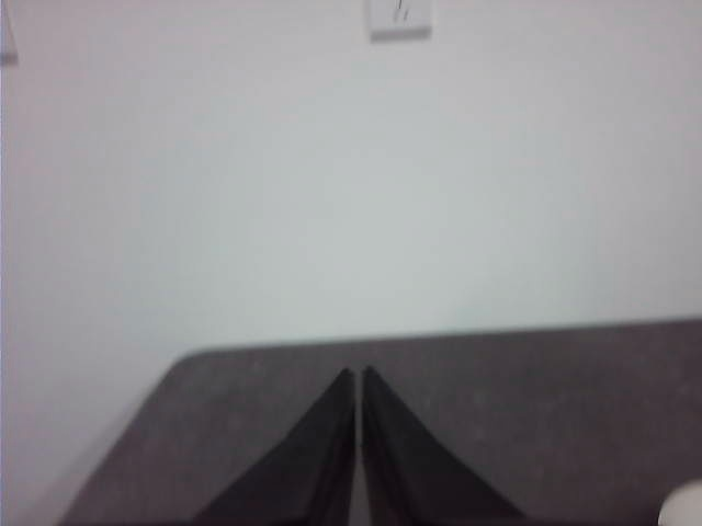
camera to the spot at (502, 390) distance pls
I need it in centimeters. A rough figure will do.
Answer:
65 centimeters
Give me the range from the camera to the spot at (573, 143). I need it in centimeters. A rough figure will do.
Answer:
72 centimeters
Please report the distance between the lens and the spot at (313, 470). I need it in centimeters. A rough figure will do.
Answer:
8 centimeters
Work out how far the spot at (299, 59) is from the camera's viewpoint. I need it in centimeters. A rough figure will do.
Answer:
68 centimeters
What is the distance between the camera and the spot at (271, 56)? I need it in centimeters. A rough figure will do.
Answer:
68 centimeters
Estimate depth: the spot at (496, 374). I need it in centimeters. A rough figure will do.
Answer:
69 centimeters
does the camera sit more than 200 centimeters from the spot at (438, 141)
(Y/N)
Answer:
N
